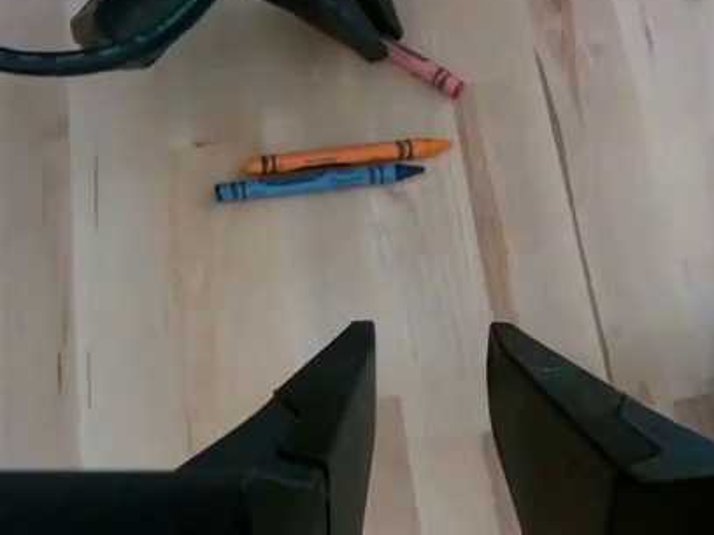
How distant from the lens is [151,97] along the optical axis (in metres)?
0.27

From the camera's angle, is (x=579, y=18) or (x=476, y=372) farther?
(x=579, y=18)

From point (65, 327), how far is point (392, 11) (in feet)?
0.66

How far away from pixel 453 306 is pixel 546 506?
167 millimetres

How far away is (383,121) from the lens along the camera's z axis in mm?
262

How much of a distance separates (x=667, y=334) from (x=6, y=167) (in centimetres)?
30.3

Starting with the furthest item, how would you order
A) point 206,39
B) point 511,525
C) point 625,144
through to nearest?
point 206,39, point 625,144, point 511,525

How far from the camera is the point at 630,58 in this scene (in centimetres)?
26.2

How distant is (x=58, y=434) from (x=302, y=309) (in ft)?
0.37

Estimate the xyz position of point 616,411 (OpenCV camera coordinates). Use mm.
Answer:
(33, 18, 70)

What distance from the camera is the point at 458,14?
0.27 meters

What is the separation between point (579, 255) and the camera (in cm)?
24.5

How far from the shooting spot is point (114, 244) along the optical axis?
0.26 m

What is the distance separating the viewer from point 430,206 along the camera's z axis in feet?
0.83

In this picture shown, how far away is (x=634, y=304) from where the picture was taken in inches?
9.44

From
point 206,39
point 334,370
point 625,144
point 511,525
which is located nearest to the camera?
point 334,370

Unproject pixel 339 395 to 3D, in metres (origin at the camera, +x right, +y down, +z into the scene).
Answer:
(-0.002, 0.017, 0.075)

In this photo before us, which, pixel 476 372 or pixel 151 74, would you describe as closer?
pixel 476 372

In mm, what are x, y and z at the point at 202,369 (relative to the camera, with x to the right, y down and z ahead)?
(-64, 43, 244)

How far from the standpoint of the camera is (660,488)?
0.175 feet

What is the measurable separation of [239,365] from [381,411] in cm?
6.2

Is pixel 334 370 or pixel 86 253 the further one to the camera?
pixel 86 253

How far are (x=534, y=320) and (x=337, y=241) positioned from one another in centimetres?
9.1
